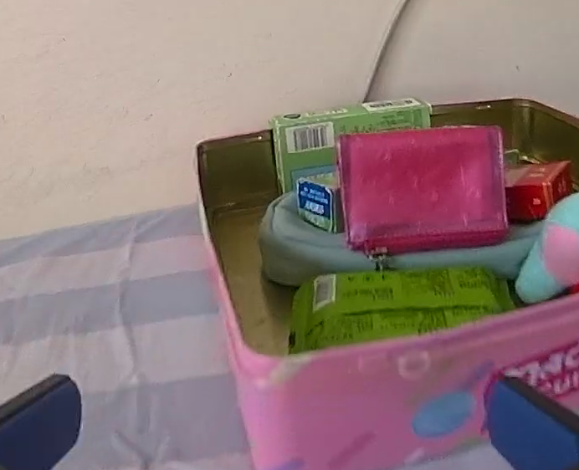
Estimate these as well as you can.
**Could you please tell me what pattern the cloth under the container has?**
Broad, pale stripes

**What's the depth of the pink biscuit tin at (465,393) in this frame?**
Roughly 9.3 inches from the viewpoint.

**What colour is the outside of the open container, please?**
The outside of the container is mainly pink.

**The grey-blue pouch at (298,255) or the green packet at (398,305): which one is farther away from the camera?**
It's the grey-blue pouch.

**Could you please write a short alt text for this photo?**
An open container on a cloth-covered surface holds a pouch, small boxes, a wrapped packet and other little items.

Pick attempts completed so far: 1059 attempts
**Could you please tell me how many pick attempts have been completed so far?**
1059 attempts

